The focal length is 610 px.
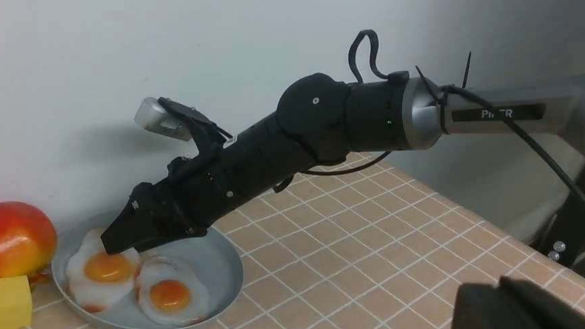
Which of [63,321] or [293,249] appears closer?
[63,321]

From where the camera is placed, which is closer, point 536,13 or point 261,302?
point 261,302

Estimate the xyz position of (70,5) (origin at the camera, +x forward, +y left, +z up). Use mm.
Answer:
(519, 191, 137)

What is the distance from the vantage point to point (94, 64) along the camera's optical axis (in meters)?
0.566

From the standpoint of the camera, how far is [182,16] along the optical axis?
2.023ft

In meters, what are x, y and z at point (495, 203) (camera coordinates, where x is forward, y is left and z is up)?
(1.752, -0.567, -0.109)

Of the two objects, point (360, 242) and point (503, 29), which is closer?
point (360, 242)

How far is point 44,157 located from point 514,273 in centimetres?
59.3

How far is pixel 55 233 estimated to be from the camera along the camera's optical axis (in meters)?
0.575

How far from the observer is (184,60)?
2.117 feet

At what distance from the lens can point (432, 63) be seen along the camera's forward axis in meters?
1.079

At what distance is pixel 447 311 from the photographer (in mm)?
709

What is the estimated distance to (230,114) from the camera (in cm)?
74.3

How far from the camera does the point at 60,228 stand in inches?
24.72

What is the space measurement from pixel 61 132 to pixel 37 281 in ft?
0.465

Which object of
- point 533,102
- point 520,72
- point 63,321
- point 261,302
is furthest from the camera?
point 520,72

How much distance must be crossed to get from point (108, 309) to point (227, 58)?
11.98 inches

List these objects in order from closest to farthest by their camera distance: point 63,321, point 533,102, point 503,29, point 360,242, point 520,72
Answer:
point 533,102
point 63,321
point 360,242
point 503,29
point 520,72

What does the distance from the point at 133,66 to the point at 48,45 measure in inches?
3.70

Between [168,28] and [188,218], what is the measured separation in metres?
0.203

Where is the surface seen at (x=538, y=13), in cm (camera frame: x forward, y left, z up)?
(131.7, -51.0, 31.4)

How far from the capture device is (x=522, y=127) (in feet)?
1.459

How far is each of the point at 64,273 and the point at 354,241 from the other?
0.372 meters
